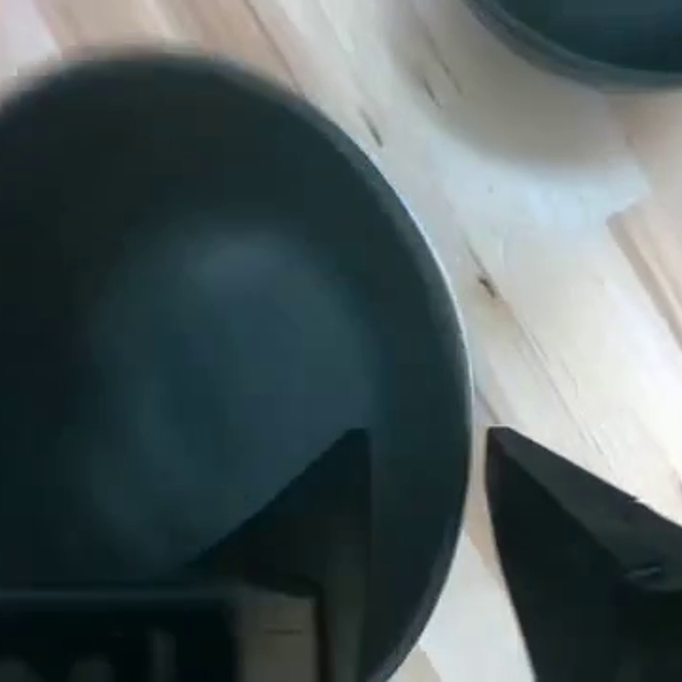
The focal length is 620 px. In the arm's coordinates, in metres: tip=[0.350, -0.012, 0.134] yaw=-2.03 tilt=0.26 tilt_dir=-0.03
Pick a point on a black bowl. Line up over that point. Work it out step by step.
Black bowl: pixel (169, 311)
Spot straight below the gripper: (433, 347)
Gap right in the picture ≈ -0.078 m
Gap up in the picture ≈ 0.020 m
Picture right, in the arm's axes = (cos(yaw), sin(yaw)) = (cos(-2.03), sin(-2.03)) = (-0.443, -0.896)
Picture up, in the arm's axes = (-sin(yaw), cos(yaw)) = (0.896, -0.443)
Move = gap right × picture right + gap up × picture up = -0.078 × (-0.443, -0.896) + 0.020 × (0.896, -0.443) = (0.052, 0.061) m
Goal = tip + move = (0.350, -0.012) + (0.052, 0.061) = (0.402, 0.049) m
Length of the move = √(0.052² + 0.061²) = 0.080 m
Lined up already (within 0.02 m)? 0.080 ≥ 0.02, so no
